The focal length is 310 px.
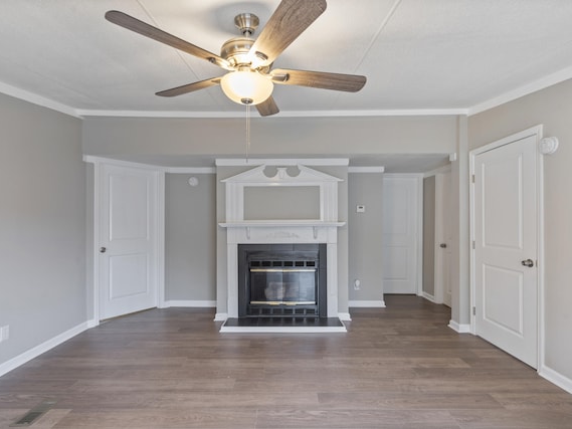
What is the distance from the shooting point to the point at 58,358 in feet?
9.06

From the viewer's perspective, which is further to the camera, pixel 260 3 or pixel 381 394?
pixel 381 394

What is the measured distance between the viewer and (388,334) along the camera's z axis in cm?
333

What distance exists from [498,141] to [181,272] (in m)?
4.05

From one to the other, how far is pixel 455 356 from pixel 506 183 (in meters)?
1.64

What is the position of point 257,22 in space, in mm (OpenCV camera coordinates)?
(-160, -1087, 1743)

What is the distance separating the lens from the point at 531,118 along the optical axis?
263 cm

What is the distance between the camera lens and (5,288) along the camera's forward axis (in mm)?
2533

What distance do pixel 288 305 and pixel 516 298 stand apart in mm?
2248

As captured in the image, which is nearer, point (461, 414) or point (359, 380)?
point (461, 414)

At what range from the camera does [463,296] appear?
3.38 metres

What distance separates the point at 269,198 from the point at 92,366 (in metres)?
2.40

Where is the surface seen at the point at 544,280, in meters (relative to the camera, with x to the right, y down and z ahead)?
(2.05, 0.53, 2.47)

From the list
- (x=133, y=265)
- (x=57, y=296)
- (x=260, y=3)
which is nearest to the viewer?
(x=260, y=3)

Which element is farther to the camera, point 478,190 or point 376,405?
point 478,190

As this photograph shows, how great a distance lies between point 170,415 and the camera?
1.99m

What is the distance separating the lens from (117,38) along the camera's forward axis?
6.38 ft

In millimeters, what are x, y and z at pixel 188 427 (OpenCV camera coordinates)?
(-598, 1304, 1878)

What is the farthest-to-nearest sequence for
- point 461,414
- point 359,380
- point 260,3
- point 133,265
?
point 133,265 → point 359,380 → point 461,414 → point 260,3

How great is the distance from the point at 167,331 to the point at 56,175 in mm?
1984

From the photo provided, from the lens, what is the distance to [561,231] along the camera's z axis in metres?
2.34

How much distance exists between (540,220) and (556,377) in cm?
120

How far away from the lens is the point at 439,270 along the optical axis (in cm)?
459
